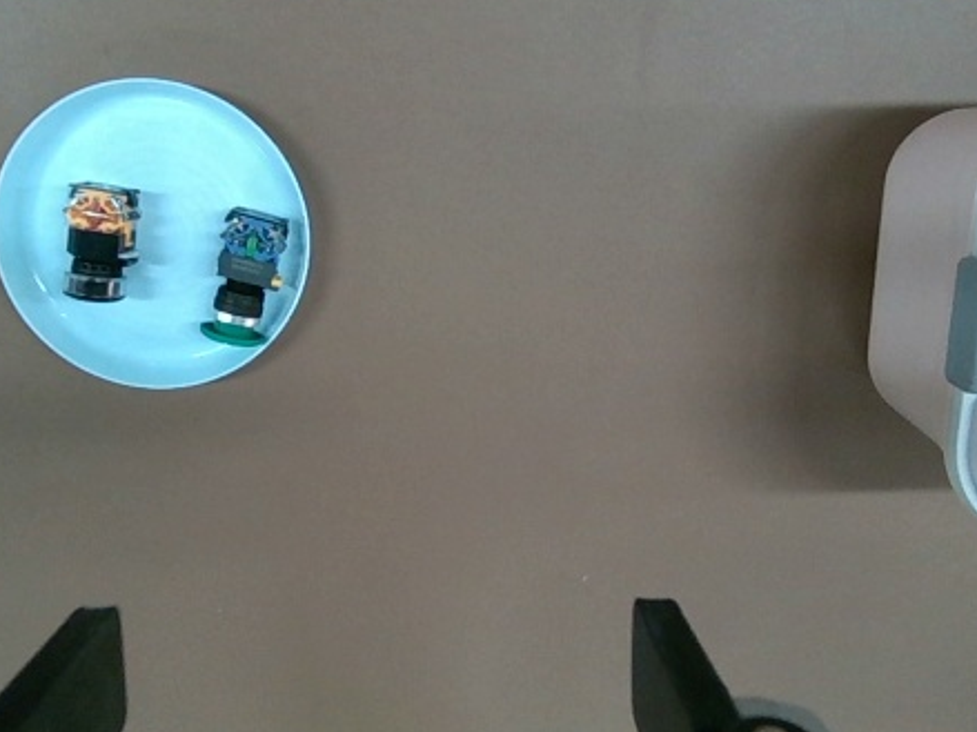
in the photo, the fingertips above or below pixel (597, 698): above
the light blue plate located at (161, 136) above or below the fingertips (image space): above
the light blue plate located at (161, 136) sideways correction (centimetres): left 15
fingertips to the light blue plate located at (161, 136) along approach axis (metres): 0.36
